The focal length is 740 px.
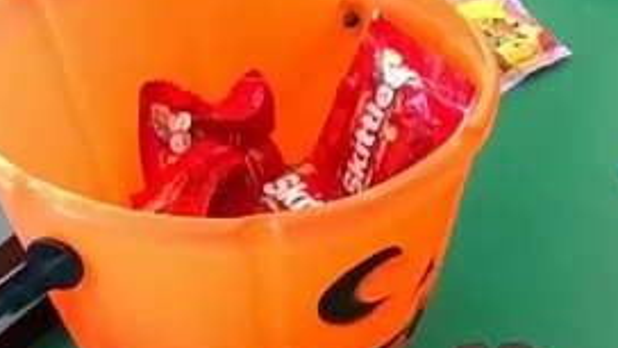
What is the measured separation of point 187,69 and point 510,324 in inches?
7.25

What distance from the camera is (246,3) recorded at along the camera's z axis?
1.094ft

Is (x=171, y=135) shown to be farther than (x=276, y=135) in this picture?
No

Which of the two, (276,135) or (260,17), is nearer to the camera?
(260,17)

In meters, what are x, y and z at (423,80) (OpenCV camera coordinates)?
(0.045, -0.036, 0.287)

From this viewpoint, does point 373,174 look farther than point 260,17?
No

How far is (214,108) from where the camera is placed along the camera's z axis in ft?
1.127

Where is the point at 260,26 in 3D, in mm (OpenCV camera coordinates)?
(-20, -64, 339)

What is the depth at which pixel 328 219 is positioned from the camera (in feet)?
0.626

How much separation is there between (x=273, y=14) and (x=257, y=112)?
44mm

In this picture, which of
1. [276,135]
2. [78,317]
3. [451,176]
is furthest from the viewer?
[276,135]

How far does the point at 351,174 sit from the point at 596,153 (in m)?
0.194

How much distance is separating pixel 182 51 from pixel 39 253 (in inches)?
5.74

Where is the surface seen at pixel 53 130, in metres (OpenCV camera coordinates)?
(-0.097, -0.016, 0.307)

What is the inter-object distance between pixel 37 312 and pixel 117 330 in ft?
0.365

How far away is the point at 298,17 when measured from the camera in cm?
33.2

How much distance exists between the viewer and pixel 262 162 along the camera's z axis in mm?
361

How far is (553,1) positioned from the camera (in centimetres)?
57.3

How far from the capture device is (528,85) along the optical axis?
1.581ft

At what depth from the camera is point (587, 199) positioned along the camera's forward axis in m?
0.393

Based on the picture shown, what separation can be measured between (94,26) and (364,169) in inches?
4.72

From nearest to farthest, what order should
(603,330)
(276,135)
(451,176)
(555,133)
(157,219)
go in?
(157,219) → (451,176) → (603,330) → (276,135) → (555,133)

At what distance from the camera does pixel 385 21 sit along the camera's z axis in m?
0.308
